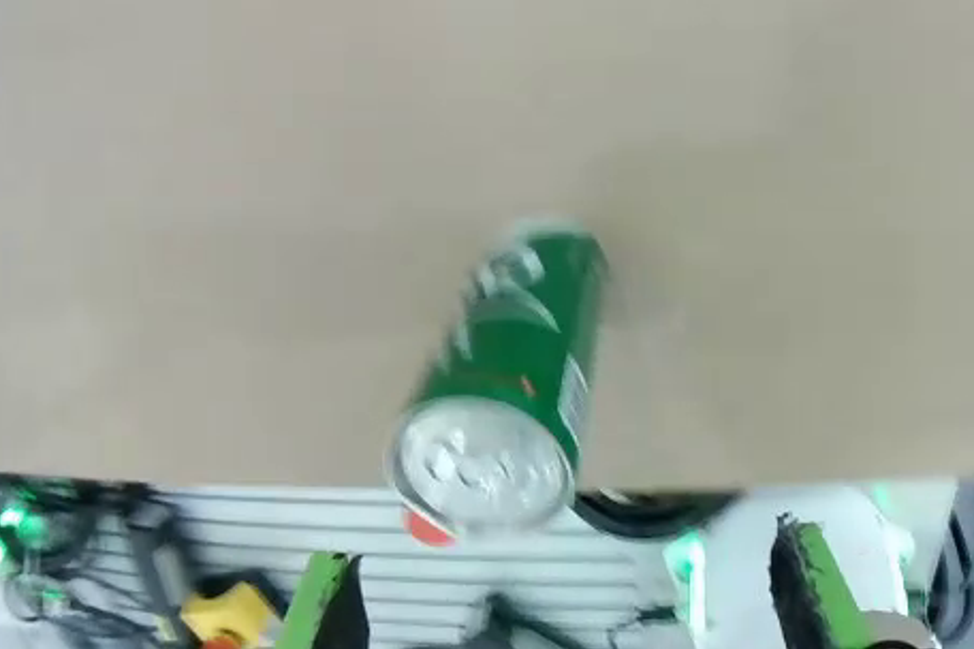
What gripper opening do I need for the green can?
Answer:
0.047 m
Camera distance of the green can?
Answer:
0.199 m
